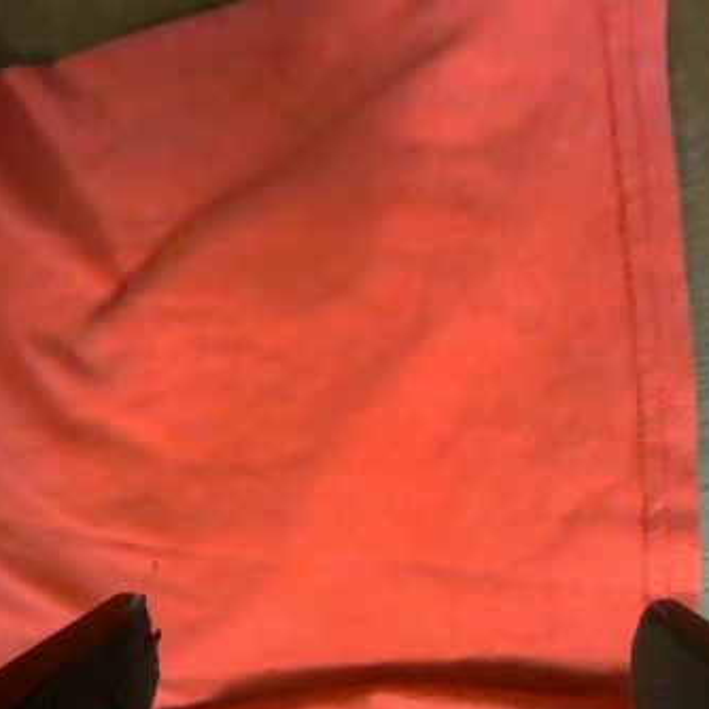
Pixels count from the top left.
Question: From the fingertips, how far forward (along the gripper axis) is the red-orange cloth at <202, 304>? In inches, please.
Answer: 4.9

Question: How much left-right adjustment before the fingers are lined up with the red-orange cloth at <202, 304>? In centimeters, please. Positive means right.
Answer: -5.7

